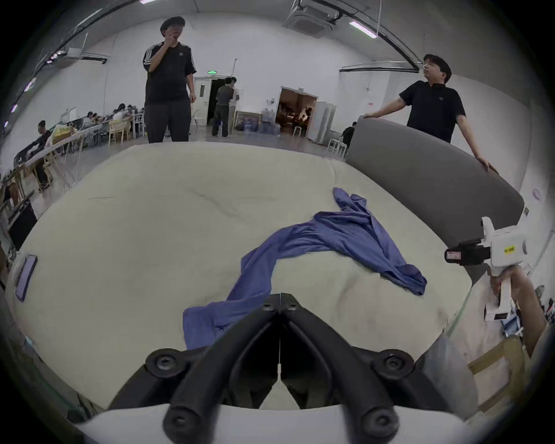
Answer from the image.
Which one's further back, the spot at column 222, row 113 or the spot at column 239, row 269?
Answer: spot at column 222, row 113
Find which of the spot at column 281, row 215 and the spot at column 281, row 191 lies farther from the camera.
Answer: spot at column 281, row 191
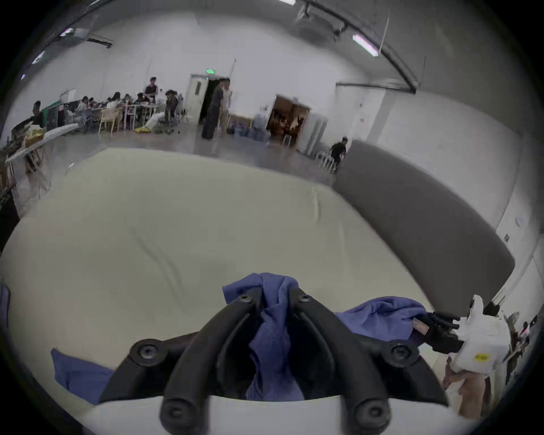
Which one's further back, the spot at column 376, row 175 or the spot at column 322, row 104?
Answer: spot at column 322, row 104
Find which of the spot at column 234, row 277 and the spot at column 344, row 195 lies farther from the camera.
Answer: spot at column 344, row 195
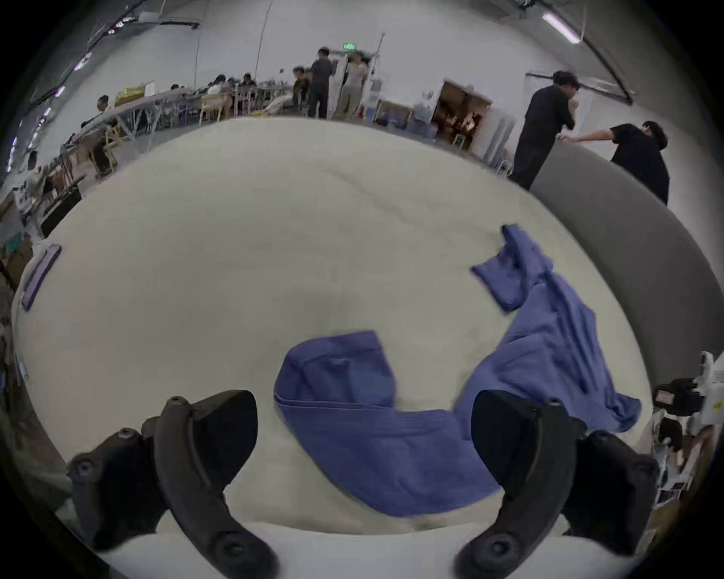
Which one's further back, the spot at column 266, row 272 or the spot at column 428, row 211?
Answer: spot at column 428, row 211
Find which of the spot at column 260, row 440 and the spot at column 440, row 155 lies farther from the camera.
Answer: spot at column 440, row 155
